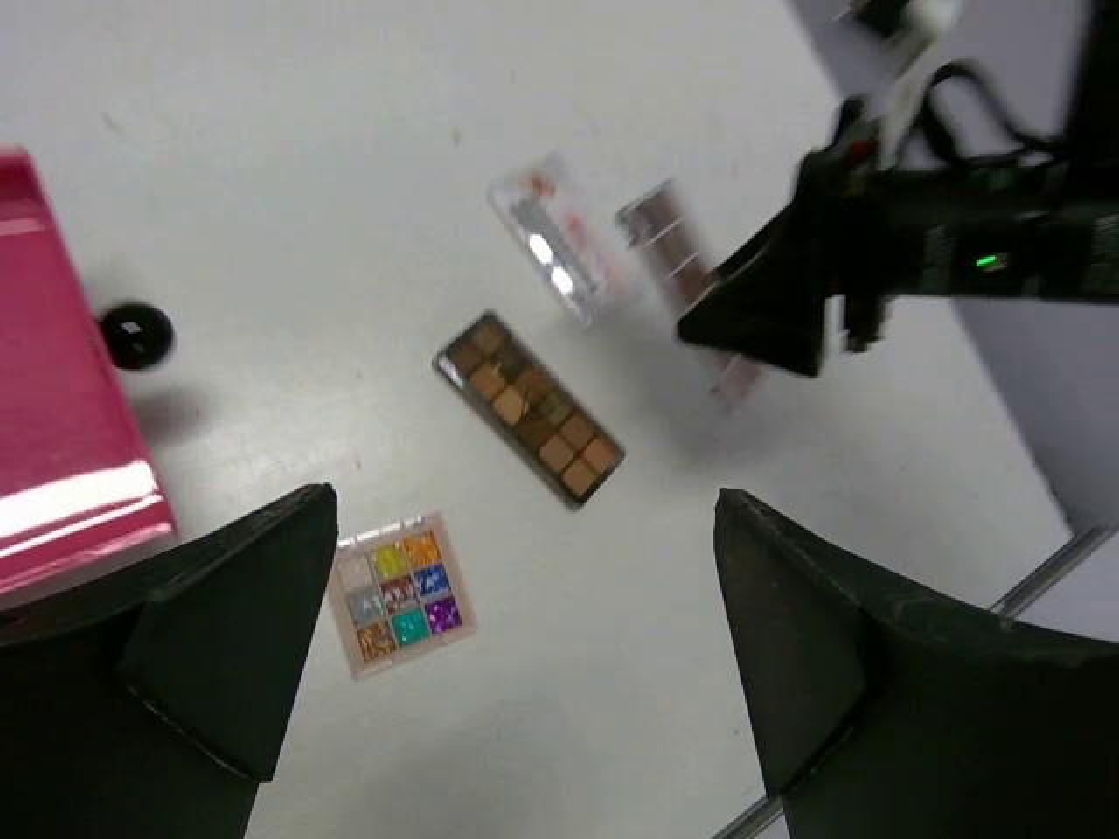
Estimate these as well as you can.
**what length is the brown palette at (528, 409)
Answer in inches. Roughly is fine. Return JSON.**
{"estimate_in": 5}

**Between the brown palette at (528, 409) and the square palette at (399, 595), which is nearer the lens? Return JSON.**
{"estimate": "square palette"}

**Need the closer of the packet at (560, 238) and the pink drawer at (62, 404) to the camera. Return JSON.**
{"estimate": "pink drawer"}

